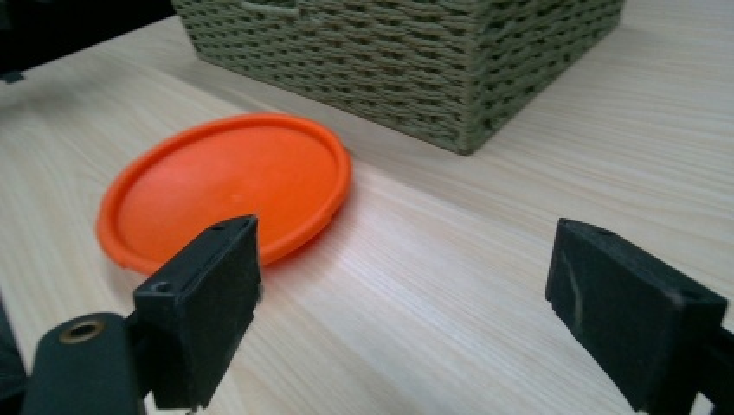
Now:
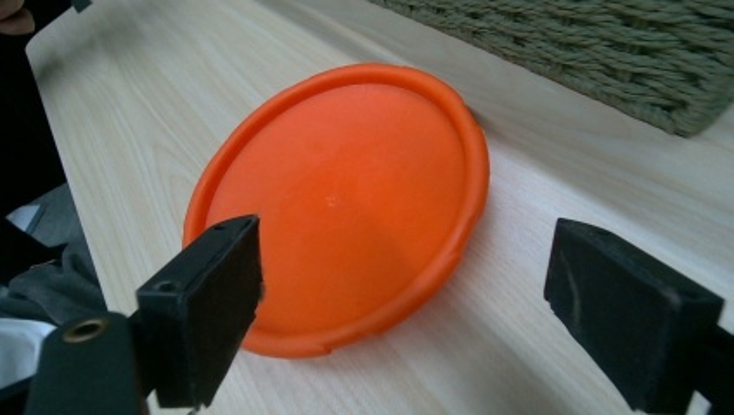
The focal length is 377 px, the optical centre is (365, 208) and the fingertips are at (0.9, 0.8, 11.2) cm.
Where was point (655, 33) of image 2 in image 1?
[434, 92]
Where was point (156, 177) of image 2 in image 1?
[76, 195]
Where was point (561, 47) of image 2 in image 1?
[394, 105]
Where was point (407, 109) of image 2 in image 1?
[299, 142]
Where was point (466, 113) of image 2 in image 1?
[341, 145]
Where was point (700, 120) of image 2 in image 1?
[466, 141]
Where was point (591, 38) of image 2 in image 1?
[407, 98]
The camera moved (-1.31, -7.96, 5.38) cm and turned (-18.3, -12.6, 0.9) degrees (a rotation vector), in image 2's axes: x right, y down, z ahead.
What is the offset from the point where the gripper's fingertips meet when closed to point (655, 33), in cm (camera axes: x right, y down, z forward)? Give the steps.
Match in image 1: (434, 92)
Lens distortion: small
Corrected for the turn = (434, 92) rotated by (18.3, 12.6, -0.9) degrees = (544, -79)
Parallax in y = -79 - 33 = -112 px
Pixels from centre = -79 - 208 = -287 px
Depth = (focal length * move down - pixels from centre * move ahead) / parallax = (377 * (-7.96) - (-287) * 5.38) / (-112) = (-3000.92 - (-1544.06)) / (-112) = -1456.86 / (-112) = 13.0 cm
Right of the camera = (x - centre x) * depth / focal length = (655 - 365) * 13.0 / 377 = 10.0 cm
Down from the camera = (y - centre y) * depth / focal length = (33 - 208) * 13.0 / 377 = -6.0 cm
Offset = (right, down, depth) - fingertips = (10.0, -6.0, 13.0) - (0.9, 0.8, 11.2) = (9.1, -6.8, 1.8) cm
Between the fingers? no
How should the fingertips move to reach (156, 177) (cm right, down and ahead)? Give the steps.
Match in image 1: (76, 195)
Lens distortion: small
Corrected for the turn = (76, 195) rotated by (18.3, 12.6, -0.9) degrees = (177, 82)
Parallax in y = 82 - 177 = -95 px
Pixels from centre = 82 - 208 = -126 px
Depth = (focal length * move down - pixels from centre * move ahead) / parallax = (377 * (-7.96) - (-126) * 5.38) / (-95) = (-3000.92 - (-677.88)) / (-95) = -2323.04 / (-95) = 24.5 cm
Right of the camera = (x - centre x) * depth / focal length = (156 - 365) * 24.5 / 377 = -13.6 cm
Down from the camera = (y - centre y) * depth / focal length = (177 - 208) * 24.5 / 377 = -2.0 cm
Offset = (right, down, depth) - fingertips = (-13.6, -2.0, 24.5) - (0.9, 0.8, 11.2) = (-14.5, -2.8, 13.3) cm
Between the fingers? no
